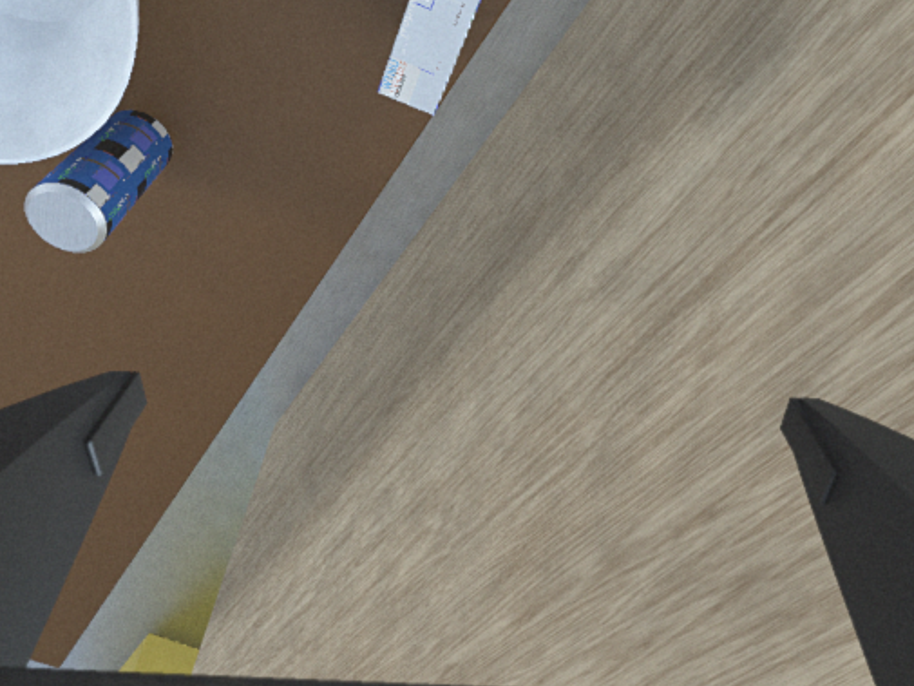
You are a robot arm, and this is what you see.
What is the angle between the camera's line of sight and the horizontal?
approximately 50°
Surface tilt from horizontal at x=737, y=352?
approximately 90°
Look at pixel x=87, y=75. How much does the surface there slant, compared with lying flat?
approximately 61°
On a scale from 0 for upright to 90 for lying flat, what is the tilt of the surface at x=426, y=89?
approximately 90°
